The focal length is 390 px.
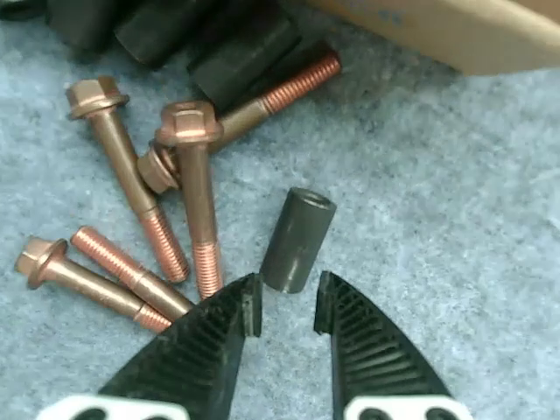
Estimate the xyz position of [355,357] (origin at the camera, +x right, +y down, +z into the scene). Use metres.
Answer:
(0.015, 0.033, 0.089)

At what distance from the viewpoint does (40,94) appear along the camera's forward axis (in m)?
0.139

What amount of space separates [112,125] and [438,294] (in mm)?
133

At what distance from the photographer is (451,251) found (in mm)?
149

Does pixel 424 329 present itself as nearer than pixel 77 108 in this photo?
No

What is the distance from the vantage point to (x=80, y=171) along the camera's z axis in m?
0.145

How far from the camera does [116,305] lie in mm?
148

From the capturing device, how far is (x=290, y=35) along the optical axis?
0.402 feet

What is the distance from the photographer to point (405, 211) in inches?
5.76

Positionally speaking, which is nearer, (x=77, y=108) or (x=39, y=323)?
(x=77, y=108)

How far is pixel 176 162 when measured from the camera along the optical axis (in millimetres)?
130

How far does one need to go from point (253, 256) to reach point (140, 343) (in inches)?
2.41

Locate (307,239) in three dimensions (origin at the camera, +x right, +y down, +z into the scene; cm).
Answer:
(0.6, 1.0, 13.4)

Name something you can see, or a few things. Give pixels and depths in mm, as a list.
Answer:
- lone sleeve (297, 241): 134 mm
- bolts (197, 193): 129 mm

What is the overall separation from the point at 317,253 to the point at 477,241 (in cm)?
6.1

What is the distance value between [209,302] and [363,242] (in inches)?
2.60

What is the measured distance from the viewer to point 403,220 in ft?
0.483
